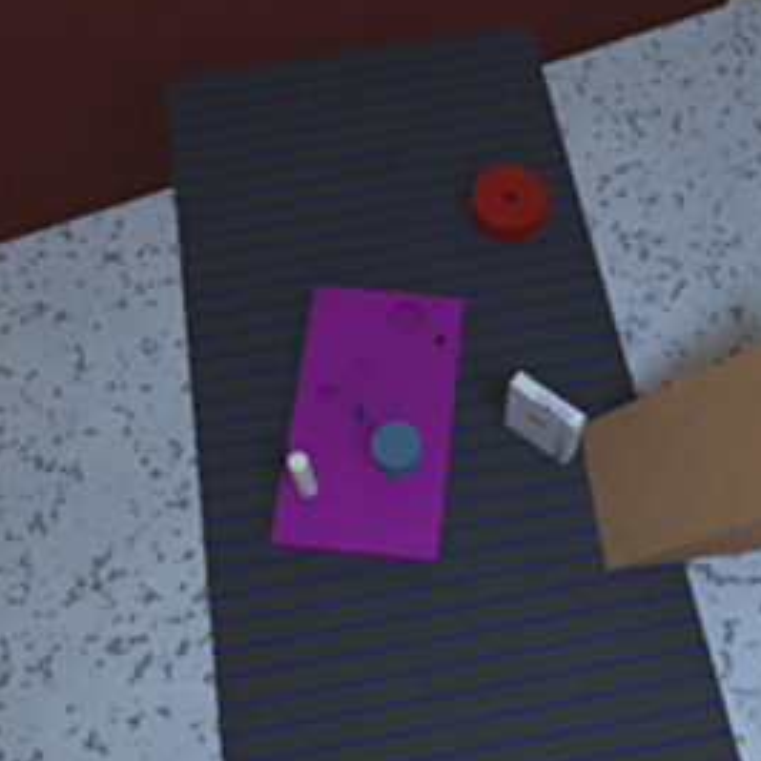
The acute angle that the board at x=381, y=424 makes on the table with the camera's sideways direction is 83 deg.
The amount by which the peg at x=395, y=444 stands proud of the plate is 0.8 inches.
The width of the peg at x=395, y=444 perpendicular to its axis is 1.0 inches.
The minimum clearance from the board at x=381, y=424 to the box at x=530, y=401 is 1.2 inches.
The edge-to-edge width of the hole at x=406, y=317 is 0.8 inches.
